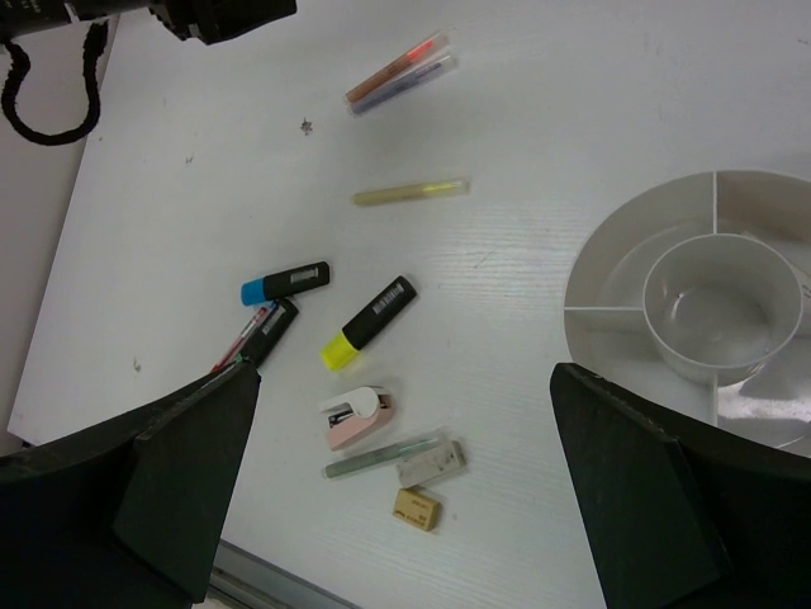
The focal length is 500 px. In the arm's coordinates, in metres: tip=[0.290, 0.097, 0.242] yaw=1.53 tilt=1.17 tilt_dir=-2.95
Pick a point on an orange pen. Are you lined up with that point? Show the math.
Orange pen: pixel (435, 43)
Spot straight below the gripper: (570, 408)
Gap right in the picture ≈ -0.095 m
Gap up in the picture ≈ 0.349 m
Picture right, in the arm's axes = (cos(yaw), sin(yaw)) = (cos(1.53), sin(1.53)) = (0.041, 0.999)
Picture up, in the arm's axes = (-sin(yaw), cos(yaw)) = (-0.999, 0.041)
Move = gap right × picture right + gap up × picture up = -0.095 × (0.041, 0.999) + 0.349 × (-0.999, 0.041) = (-0.353, -0.081) m
Target = tip + move = (0.290, 0.097) + (-0.353, -0.081) = (-0.063, 0.016) m
Length of the move = √((-0.353)² + (-0.081)²) = 0.362 m
Lined up (within 0.02 m)? 0.362 ≥ 0.02, so no
